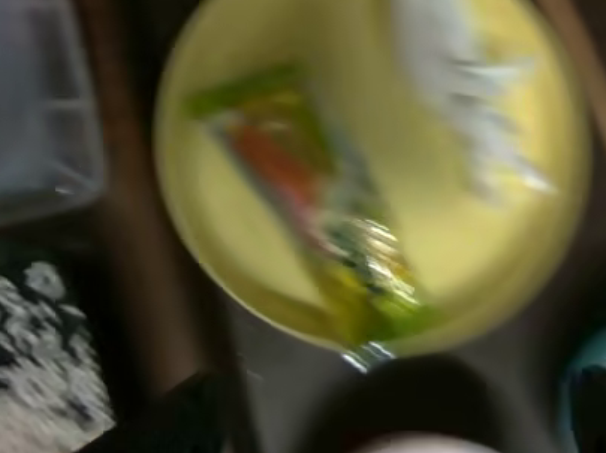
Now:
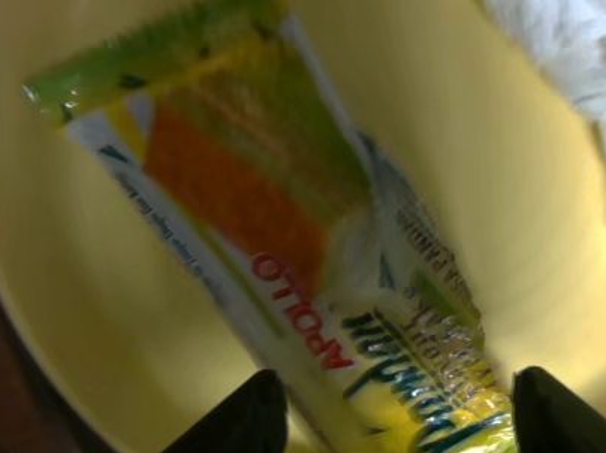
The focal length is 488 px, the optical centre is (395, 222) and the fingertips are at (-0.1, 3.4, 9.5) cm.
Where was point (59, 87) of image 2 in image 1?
[198, 103]
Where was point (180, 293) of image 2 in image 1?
[246, 211]
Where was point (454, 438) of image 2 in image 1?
[381, 298]
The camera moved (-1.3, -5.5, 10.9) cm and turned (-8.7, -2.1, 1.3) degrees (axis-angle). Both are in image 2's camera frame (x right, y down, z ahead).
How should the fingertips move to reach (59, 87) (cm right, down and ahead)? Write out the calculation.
Match in image 1: (198, 103)
Lens distortion: small
With the camera's turn undone = (198, 103) rotated by (8.7, 2.1, -1.3) degrees = (206, 28)
Shift in x = 206 − 59 = 147 px
Pixels from centre = 206 − 395 = -189 px
Depth = (focal length × move right − pixels from centre × move ahead) / shift = (488 × (-1.3) − (-189) × 10.9) / 147 = (-634.4 − (-2060.1)) / 147 = 1425.7 / 147 = 9.7 cm
Right of the camera = (x − centre x) × depth / focal length = (59 − 395) × 9.7 / 488 = -6.7 cm
Down from the camera = (y − centre y) × depth / focal length = (87 − 222) × 9.7 / 488 = -2.7 cm
From the fingertips = (right, down, depth) − fingertips = (-6.7, -2.7, 9.7) − (-0.1, 3.4, 9.5) = (-6.6, -6.1, 0.2) cm
Between the fingers? no
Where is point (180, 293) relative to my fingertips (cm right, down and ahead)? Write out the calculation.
Match in image 1: (246, 211)
Lens distortion: small
With the camera's turn undone = (246, 211) rotated by (8.7, 2.1, -1.3) degrees = (262, 140)
Shift in y = 140 − 293 = -153 px
Pixels from centre = 140 − 222 = -82 px
Depth = (focal length × move down − pixels from centre × move ahead) / shift = (488 × (-5.5) − (-82) × 10.9) / (-153) = (-2684 − (-893.8)) / (-153) = -1790.2 / (-153) = 11.7 cm
Right of the camera = (x − centre x) × depth / focal length = (180 − 395) × 11.7 / 488 = -5.2 cm
Down from the camera = (y − centre y) × depth / focal length = (293 − 222) × 11.7 / 488 = 1.7 cm
From the fingertips = (right, down, depth) − fingertips = (-5.2, 1.7, 11.7) − (-0.1, 3.4, 9.5) = (-5.1, -1.7, 2.2) cm
Between the fingers? no
